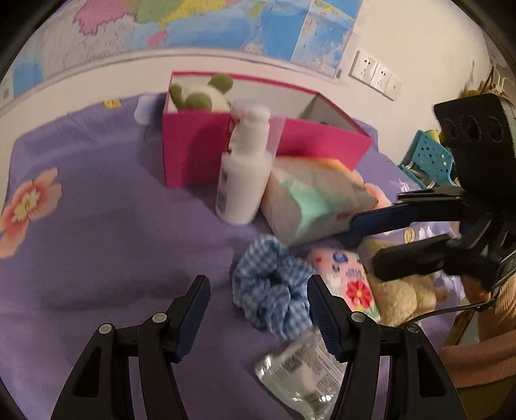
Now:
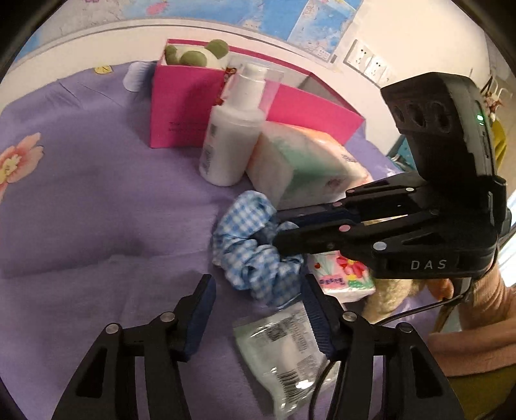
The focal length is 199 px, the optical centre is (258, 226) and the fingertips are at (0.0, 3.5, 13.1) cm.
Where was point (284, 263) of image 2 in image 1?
[294, 301]
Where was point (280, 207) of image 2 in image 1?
[292, 246]
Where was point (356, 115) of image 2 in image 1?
[365, 138]
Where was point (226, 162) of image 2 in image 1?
[239, 205]
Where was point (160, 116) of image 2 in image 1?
[173, 160]
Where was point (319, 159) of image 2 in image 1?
[327, 196]
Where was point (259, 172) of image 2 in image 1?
[271, 210]
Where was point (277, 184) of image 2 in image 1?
[289, 223]
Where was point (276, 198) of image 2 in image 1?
[288, 236]
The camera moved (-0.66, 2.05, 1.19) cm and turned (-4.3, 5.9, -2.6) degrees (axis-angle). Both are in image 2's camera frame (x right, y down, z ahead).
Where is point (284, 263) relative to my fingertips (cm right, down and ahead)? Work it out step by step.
In image 1: (294, 301)
Lens distortion: too large to triangulate
Depth ≈ 12.1 cm
Right of the camera = (x - centre x) × depth / focal length = (284 - 258) × 12.1 / 199 = 1.6 cm
Down from the camera = (y - centre y) × depth / focal length = (263 - 226) × 12.1 / 199 = 2.2 cm
From the fingertips = (right, down, depth) - fingertips = (1.6, 2.2, 12.1) - (0.0, 3.5, 13.1) = (1.6, -1.3, -1.0) cm
If I closed now, would that point be between the fingertips? maybe
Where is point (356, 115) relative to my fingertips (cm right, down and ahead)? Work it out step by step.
In image 1: (365, 138)
Lens distortion: too large to triangulate
Depth ≈ 22.5 cm
Right of the camera ≈ 13.8 cm
Down from the camera ≈ -15.6 cm
From the fingertips = (right, down, depth) - fingertips = (13.8, -15.6, 22.5) - (0.0, 3.5, 13.1) = (13.8, -19.1, 9.4) cm
If I closed now, would that point be between the fingertips? no
